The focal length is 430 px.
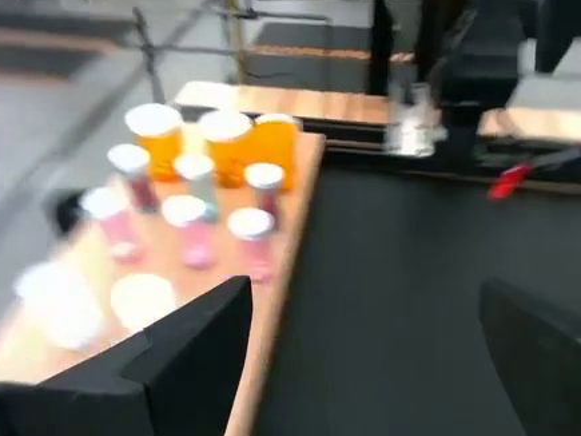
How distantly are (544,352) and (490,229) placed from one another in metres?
0.409

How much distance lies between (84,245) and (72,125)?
2089 mm

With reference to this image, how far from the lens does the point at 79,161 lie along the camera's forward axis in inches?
79.00

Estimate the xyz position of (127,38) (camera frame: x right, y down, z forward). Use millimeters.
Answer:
(-1074, -1194, 2965)

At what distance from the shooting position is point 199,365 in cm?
7.5

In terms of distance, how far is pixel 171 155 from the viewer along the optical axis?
1.445 feet

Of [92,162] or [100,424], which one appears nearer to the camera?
[100,424]

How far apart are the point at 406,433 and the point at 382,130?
0.377 m

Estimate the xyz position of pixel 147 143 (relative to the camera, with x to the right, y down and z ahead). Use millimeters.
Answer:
(-135, -71, 426)

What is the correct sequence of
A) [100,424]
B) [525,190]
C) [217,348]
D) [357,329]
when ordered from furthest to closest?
1. [525,190]
2. [357,329]
3. [217,348]
4. [100,424]

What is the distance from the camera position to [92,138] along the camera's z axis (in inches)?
84.12

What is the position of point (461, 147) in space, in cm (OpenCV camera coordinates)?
(20.2, -8.3, 49.5)

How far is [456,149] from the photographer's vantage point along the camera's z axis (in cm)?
49.8

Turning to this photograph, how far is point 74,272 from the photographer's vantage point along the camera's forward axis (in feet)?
1.244

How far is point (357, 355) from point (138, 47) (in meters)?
2.965

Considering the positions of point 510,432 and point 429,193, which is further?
point 429,193

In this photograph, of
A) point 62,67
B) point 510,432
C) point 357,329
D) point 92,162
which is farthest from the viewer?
point 62,67

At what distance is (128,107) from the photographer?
233.2cm

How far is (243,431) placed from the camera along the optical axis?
28.3 cm

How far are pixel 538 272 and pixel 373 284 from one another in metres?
0.165

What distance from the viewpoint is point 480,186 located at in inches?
19.64

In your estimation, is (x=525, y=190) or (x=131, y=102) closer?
(x=525, y=190)

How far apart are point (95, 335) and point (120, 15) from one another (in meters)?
3.482
